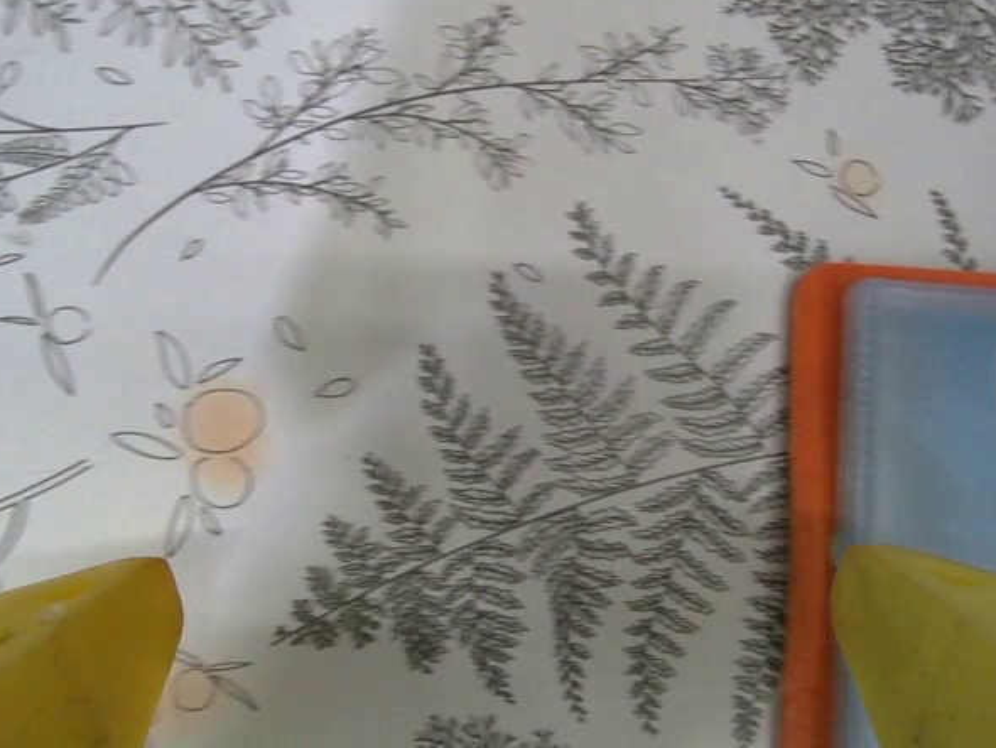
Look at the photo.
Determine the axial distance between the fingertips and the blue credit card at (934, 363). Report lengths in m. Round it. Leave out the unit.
0.03
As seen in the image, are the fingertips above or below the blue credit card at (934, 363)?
below
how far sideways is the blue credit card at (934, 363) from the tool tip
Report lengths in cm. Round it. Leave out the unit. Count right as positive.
+8
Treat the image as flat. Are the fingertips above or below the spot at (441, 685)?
above
